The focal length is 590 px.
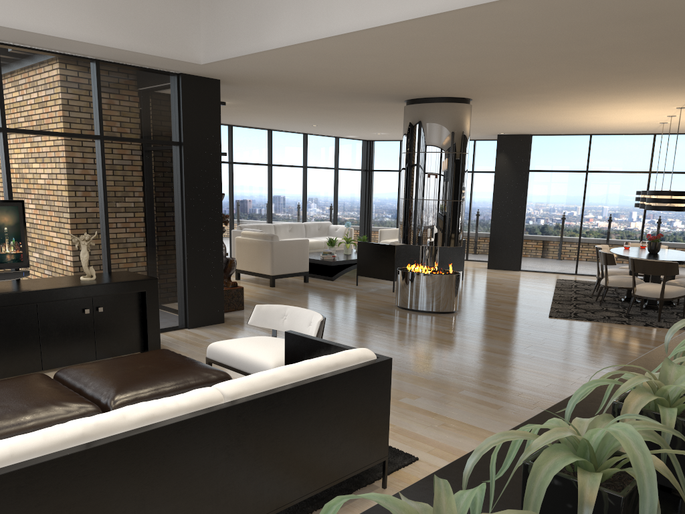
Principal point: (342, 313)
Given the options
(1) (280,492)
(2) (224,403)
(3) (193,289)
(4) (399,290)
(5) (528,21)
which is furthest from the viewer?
(4) (399,290)

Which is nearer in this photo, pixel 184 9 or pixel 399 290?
pixel 184 9

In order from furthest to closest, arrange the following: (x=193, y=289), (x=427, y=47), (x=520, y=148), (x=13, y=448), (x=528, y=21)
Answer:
(x=520, y=148)
(x=193, y=289)
(x=427, y=47)
(x=528, y=21)
(x=13, y=448)

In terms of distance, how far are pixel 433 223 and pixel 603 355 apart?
2.69 metres

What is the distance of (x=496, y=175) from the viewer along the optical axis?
1207 cm

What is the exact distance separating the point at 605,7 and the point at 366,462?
3092mm

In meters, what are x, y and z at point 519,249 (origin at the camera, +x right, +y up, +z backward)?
(3.65, 1.32, -12.17)

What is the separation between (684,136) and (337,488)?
10.7 meters

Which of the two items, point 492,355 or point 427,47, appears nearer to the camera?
point 427,47

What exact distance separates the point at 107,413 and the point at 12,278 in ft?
11.3

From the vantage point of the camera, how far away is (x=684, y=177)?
10.9 m

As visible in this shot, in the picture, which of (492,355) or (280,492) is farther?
(492,355)

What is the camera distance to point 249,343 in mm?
4440

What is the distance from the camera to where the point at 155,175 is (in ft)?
20.4

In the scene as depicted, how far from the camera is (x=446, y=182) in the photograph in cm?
749

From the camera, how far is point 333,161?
1353 cm

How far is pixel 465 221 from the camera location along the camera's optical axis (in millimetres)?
13752

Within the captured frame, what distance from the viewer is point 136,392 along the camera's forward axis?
3.35m

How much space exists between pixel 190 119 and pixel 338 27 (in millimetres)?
2442

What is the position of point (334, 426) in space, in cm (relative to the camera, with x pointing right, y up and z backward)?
(-4, -55, -286)

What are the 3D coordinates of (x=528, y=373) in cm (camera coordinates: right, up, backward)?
(170, -54, -540)

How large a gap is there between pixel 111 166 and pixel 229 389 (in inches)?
167

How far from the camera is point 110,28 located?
5.01 m
